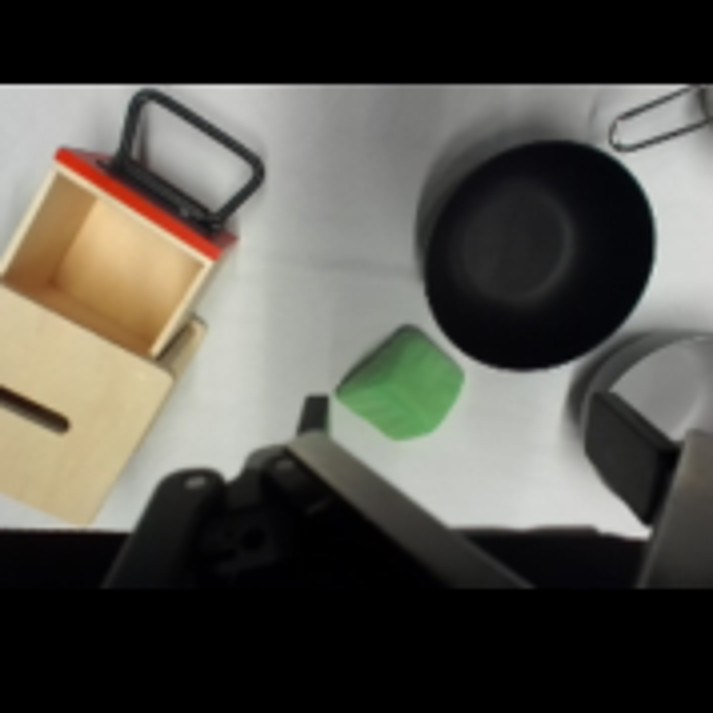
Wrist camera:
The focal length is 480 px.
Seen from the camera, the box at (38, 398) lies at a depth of 35.2 cm.
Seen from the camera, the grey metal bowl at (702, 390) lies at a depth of 48.6 cm.
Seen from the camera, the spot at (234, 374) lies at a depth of 46.5 cm.
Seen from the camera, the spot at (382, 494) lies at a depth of 8.9 cm.
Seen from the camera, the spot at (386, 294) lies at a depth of 44.0 cm.
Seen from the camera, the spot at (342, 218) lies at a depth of 41.2 cm.
